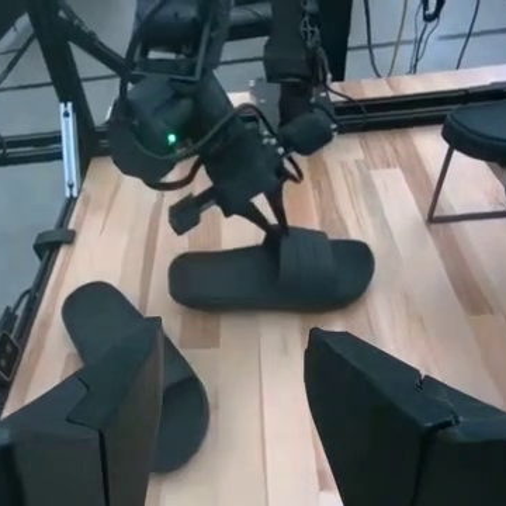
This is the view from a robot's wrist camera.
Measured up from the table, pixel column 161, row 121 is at 0.242 m.
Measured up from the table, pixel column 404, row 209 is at 0.000 m.
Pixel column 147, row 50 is 0.274 m above the table.
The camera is 0.433 m above the table.
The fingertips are 0.341 m off the table.
